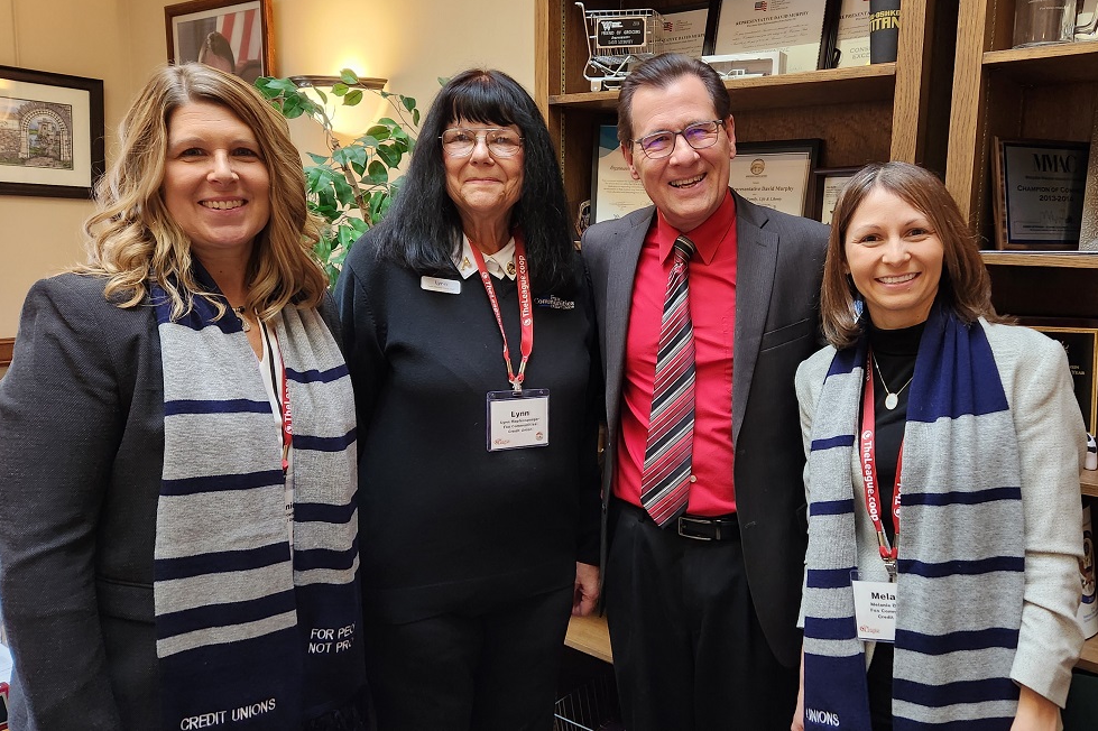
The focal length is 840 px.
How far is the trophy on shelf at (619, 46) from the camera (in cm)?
226.0
